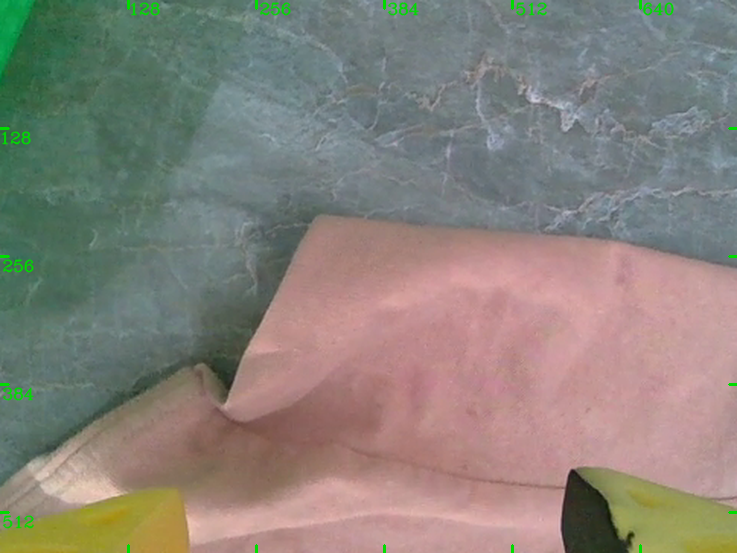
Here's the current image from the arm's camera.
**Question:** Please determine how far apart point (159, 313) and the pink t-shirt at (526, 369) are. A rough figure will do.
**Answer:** Approximately 5 inches

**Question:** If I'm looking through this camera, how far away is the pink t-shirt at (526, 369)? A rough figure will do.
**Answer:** Approximately 8 inches

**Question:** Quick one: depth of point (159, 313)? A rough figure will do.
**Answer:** Approximately 7 inches

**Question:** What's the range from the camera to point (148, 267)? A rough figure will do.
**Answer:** Approximately 7 inches

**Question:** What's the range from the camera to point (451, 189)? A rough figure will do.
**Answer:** Approximately 7 inches

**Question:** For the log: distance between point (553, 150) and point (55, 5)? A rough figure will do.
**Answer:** Approximately 6 inches

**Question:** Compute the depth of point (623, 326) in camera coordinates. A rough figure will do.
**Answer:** Approximately 8 inches

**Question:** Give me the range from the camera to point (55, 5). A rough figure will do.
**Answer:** Approximately 7 inches

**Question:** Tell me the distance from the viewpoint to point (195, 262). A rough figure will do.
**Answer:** Approximately 7 inches

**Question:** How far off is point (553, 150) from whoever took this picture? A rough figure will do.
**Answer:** Approximately 7 inches

